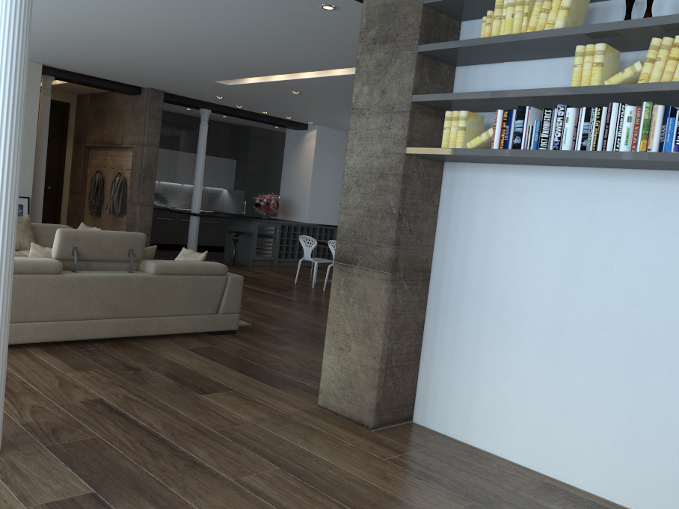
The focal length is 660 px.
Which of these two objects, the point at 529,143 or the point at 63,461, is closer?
the point at 63,461

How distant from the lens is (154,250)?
6.19m

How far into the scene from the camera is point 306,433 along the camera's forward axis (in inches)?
158

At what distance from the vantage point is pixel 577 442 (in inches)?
144

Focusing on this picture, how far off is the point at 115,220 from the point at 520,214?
9.62 meters

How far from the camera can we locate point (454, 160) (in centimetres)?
414

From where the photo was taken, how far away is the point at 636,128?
3143 mm

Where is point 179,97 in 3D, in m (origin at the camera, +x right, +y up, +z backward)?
(-2.86, 2.82, -11.81)

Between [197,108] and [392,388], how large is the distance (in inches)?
366

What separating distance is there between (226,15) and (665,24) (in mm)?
4092

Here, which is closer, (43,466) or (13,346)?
(43,466)

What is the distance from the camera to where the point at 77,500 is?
9.33 ft

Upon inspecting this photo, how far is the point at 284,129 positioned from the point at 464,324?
11.9 meters

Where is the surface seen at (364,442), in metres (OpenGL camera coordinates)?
(0.15, -1.12, -3.97)

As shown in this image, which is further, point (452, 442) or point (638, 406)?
point (452, 442)

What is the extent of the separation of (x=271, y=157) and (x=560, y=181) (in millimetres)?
12657

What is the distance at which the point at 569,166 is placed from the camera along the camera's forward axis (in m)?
3.72

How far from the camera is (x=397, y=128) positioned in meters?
4.09

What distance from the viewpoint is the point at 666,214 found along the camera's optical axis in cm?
336

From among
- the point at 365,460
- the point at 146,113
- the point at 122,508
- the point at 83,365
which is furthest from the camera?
the point at 146,113

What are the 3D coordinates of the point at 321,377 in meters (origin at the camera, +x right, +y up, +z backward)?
(-0.12, -0.84, -4.50)

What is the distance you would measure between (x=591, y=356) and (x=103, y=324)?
152 inches

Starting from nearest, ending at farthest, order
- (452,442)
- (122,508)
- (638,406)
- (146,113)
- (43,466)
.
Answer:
(122,508) < (43,466) < (638,406) < (452,442) < (146,113)
